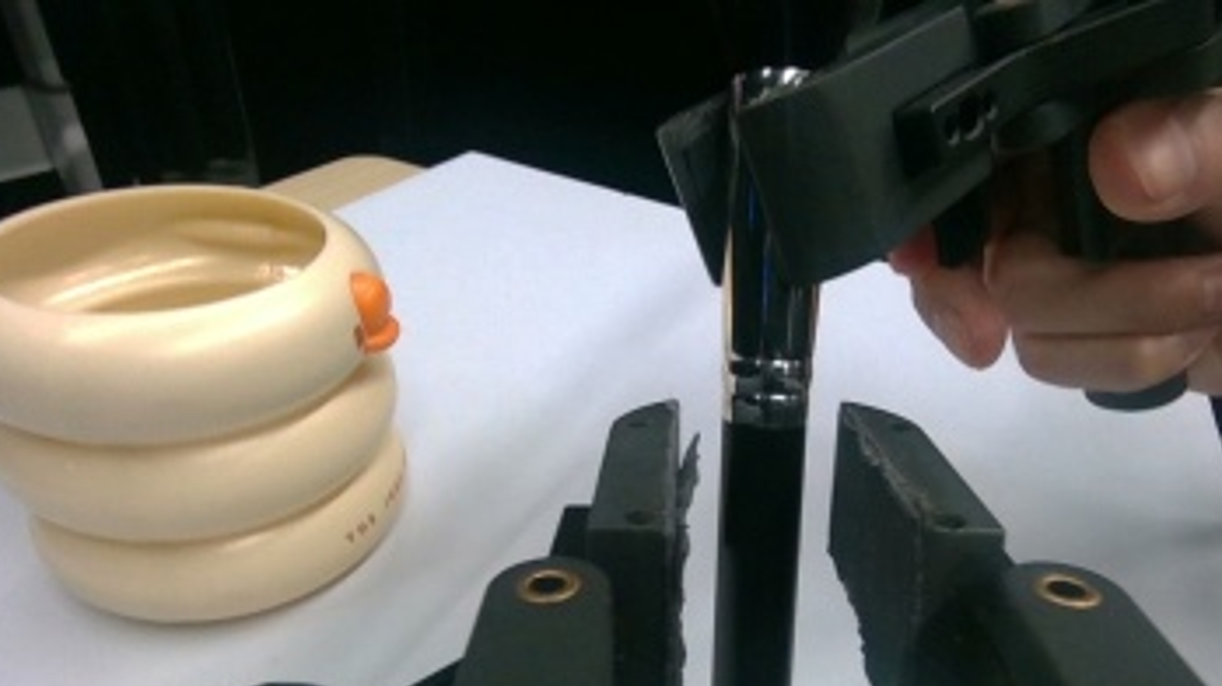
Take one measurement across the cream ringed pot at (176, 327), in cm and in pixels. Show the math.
True size ≈ 12.7 cm
Edges: (166, 186), (188, 619)
Size in pixels = √((188 − 166)² + (619 − 186)²) = 434 px
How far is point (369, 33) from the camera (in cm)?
110.9
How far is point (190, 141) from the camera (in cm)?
187.5
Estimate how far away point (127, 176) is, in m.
1.736
